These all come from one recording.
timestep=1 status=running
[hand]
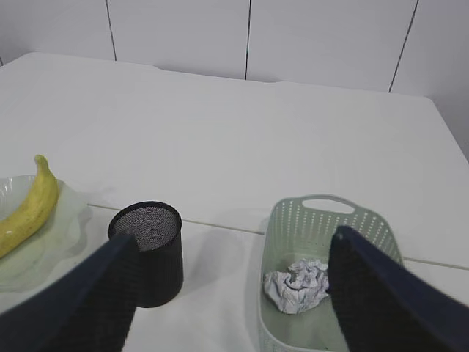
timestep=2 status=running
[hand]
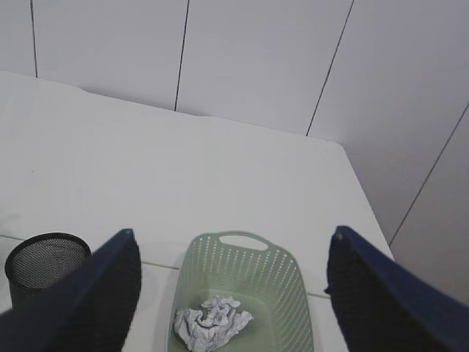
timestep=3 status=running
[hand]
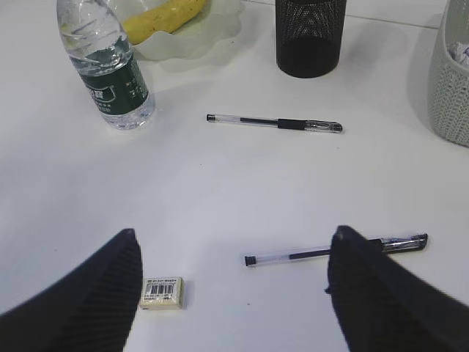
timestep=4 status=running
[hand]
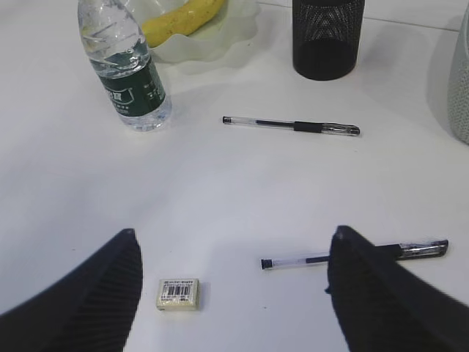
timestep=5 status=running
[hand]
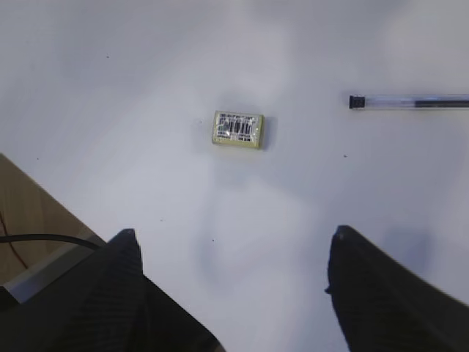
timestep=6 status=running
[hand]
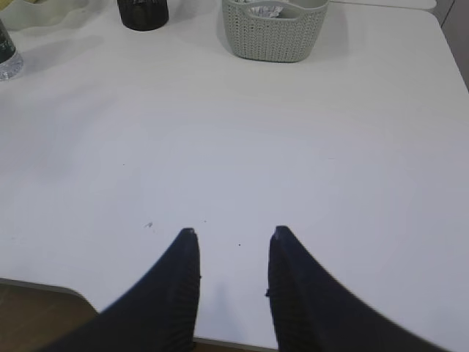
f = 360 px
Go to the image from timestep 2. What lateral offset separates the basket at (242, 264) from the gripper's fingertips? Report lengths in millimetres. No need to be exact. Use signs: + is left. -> -19
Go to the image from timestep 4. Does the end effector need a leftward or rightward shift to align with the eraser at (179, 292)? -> left
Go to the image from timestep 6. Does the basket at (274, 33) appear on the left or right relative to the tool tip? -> right
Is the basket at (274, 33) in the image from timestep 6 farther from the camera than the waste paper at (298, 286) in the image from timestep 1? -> yes
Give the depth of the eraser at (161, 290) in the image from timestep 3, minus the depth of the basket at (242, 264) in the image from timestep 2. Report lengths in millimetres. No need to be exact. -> -228
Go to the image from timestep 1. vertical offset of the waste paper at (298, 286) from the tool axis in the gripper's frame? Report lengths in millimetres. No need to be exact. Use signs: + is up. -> -238
